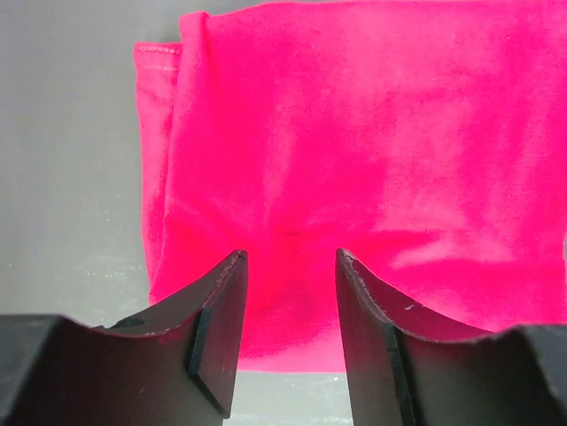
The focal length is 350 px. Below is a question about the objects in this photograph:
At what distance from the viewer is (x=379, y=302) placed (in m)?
0.09

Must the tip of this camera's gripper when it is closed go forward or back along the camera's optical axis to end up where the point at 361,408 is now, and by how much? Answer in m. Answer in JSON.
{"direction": "back", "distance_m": 0.055}

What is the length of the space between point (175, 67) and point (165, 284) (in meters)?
0.10

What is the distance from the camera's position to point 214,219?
0.566 ft

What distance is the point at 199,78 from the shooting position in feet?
0.53

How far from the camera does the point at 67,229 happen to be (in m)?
0.19

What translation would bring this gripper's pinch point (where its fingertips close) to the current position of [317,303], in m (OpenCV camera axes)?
(0.015, 0.028, 0.033)

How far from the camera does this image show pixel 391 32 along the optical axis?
0.17 meters

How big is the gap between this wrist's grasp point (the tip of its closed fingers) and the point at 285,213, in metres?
0.04

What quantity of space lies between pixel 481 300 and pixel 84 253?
0.725 ft

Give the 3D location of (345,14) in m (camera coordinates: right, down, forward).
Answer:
(0.027, -0.094, 0.162)

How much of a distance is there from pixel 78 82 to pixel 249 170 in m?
0.10

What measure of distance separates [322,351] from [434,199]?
3.90 inches

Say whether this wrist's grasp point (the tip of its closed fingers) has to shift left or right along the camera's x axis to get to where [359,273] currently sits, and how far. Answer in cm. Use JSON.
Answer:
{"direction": "right", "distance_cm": 2.2}

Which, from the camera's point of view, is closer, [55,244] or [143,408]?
[143,408]

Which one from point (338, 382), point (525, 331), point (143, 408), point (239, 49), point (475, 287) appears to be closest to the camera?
point (525, 331)

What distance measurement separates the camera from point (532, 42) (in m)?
0.17

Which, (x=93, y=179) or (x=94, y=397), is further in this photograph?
(x=93, y=179)

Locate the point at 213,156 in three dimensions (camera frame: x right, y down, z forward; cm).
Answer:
(-3.6, -2.8, 16.9)

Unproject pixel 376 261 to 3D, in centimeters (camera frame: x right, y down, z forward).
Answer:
(4.7, 2.5, 18.3)

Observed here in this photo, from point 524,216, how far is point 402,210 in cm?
6.8

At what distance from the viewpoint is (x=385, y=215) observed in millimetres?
182

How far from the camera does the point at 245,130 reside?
0.563ft

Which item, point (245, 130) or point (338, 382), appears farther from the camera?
point (338, 382)

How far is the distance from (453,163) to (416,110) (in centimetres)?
3.4

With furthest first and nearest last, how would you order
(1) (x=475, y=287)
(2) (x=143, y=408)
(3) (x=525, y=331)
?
(1) (x=475, y=287)
(2) (x=143, y=408)
(3) (x=525, y=331)

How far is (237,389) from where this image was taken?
0.22m
